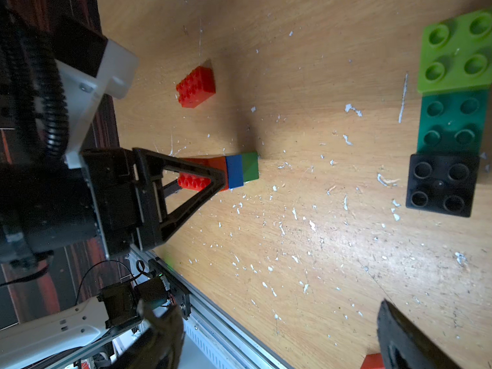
Question: Which side of the image, right or left, is farther from the lime square brick at x=460, y=49?
Answer: left

Question: If the black square brick at x=442, y=185 were nudged toward the picture's centre line, which way would it travel, right or left?
Answer: left

Question: Could the gripper sweep through the whole right half of the photo and hit the teal square brick at x=450, y=120?
Answer: yes

Question: After a vertical flip (top swapped with bottom), which half of the image would the black square brick at x=442, y=185 be in, left or right?
Answer: right

